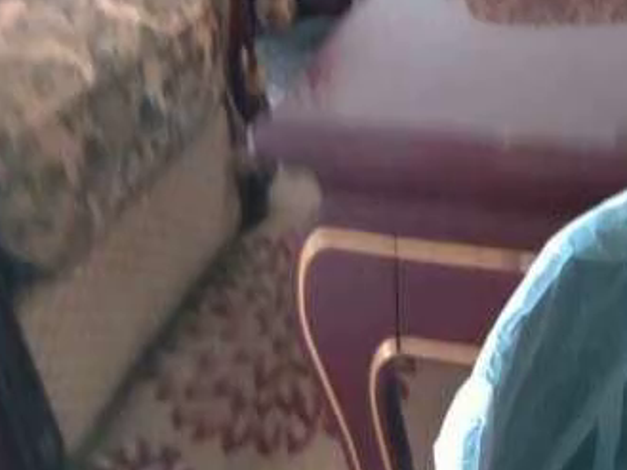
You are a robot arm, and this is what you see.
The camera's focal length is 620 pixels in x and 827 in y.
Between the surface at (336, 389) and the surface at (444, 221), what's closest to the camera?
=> surface at (444, 221)
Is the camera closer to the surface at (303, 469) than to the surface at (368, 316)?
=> no
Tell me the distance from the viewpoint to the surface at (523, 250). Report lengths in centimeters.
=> 59.9
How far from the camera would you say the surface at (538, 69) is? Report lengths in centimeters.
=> 60.5
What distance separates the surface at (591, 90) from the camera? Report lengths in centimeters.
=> 56.0
